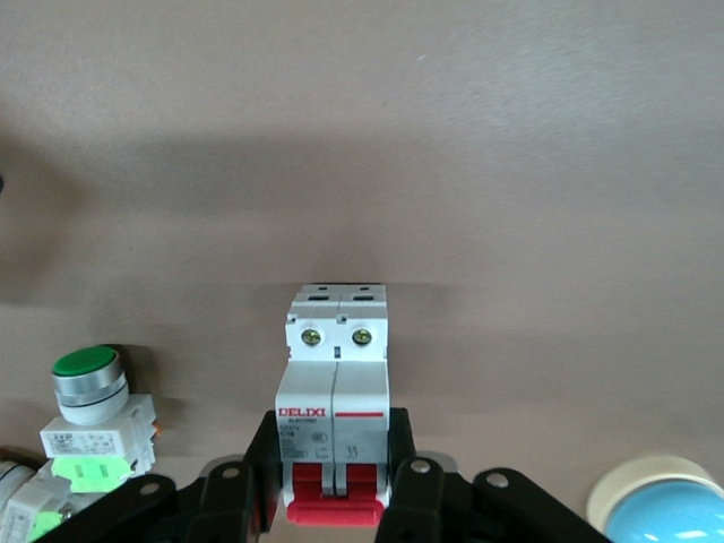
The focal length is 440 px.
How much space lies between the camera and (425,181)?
0.18 m

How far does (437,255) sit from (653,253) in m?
0.09

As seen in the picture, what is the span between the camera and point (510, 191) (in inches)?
7.09

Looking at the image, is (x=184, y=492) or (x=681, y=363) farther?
(x=681, y=363)

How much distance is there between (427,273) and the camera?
0.632ft

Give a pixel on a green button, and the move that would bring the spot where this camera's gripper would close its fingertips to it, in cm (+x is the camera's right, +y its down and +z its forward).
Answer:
(89, 379), offset (-10.9, -1.3, 2.6)

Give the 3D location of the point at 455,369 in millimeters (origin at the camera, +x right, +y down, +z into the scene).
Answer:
(43, 45, 207)

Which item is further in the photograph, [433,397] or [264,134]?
[433,397]

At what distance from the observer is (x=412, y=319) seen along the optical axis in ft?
0.66

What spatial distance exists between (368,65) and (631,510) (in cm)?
23.2

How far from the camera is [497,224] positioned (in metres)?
0.18

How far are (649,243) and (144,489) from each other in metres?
0.20

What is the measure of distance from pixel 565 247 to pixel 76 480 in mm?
244

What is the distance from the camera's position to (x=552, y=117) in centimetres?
17.1

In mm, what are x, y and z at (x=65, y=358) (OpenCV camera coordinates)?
(-137, 39, 199)

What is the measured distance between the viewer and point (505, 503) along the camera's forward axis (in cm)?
9.9

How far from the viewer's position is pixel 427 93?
0.17 m

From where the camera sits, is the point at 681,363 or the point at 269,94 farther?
the point at 681,363

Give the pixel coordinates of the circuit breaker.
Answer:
[336,379]
